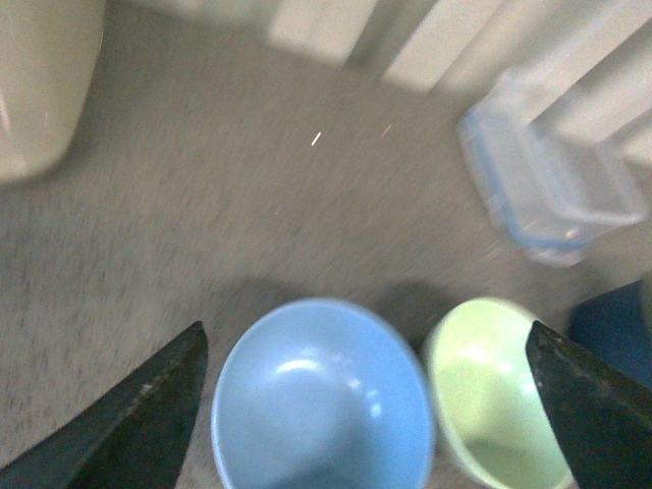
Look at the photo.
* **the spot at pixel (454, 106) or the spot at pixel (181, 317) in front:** the spot at pixel (181, 317)
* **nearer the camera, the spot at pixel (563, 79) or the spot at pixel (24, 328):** the spot at pixel (24, 328)
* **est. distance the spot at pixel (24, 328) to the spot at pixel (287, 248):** 20.3 centimeters
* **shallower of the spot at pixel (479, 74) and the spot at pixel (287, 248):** the spot at pixel (287, 248)
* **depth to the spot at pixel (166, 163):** 36.6 centimeters
